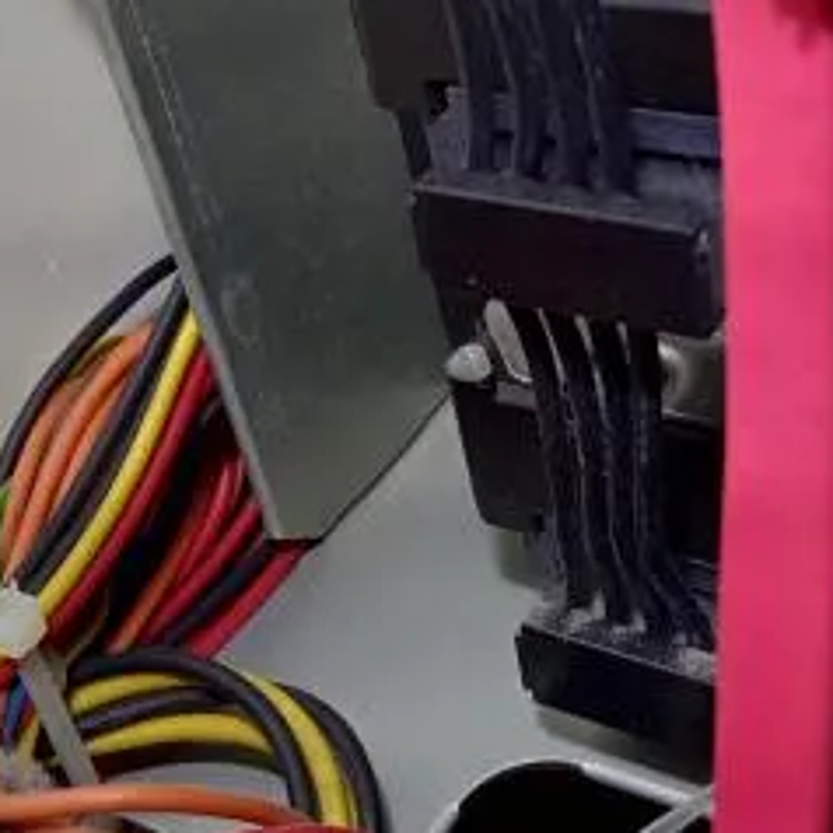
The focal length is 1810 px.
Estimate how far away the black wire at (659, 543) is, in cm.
14.3
